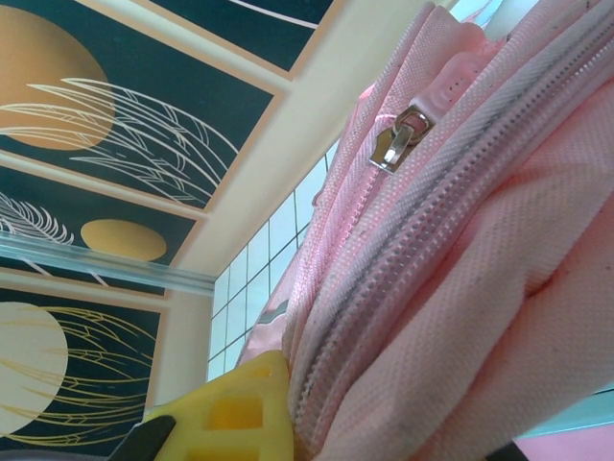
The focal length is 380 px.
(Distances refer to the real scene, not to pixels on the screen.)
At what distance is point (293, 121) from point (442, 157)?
557 mm

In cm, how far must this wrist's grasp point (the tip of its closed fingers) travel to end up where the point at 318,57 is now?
50.1

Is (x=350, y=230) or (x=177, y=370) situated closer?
(x=350, y=230)

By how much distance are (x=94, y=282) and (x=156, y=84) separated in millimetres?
534

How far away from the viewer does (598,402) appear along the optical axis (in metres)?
0.219

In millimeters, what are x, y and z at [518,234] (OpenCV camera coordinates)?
(34, 0, 60)

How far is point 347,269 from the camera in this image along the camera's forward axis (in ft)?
0.226

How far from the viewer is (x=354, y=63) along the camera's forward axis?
0.521 m

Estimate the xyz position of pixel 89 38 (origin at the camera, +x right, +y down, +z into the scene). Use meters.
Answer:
(-0.274, -0.247, 0.473)

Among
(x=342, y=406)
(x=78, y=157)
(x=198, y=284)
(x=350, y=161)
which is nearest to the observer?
(x=342, y=406)

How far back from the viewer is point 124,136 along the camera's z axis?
0.603 meters

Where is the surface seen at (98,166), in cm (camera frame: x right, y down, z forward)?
(-36.2, -11.8, 65.2)

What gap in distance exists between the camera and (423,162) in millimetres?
68

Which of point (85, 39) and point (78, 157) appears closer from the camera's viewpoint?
point (85, 39)

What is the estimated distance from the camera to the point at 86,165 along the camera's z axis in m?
0.649

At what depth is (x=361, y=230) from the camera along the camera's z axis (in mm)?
71

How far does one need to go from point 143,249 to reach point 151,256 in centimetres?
3.5

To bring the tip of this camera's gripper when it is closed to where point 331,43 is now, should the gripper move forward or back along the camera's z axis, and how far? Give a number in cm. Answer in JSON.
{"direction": "forward", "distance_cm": 40.3}

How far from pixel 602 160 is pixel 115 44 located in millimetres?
562

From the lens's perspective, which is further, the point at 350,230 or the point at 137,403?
the point at 137,403

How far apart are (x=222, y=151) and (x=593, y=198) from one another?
2.045ft

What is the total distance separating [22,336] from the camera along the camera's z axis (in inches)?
29.14

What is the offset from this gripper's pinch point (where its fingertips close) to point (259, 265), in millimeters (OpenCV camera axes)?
(-93, 25, 639)

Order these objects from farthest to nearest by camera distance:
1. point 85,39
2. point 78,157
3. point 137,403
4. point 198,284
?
point 198,284 > point 137,403 > point 78,157 > point 85,39

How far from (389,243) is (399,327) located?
0.047ft

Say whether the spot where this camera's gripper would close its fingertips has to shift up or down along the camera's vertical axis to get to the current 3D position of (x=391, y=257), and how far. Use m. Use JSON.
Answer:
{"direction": "up", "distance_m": 0.030}

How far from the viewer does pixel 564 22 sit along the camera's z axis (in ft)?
0.216
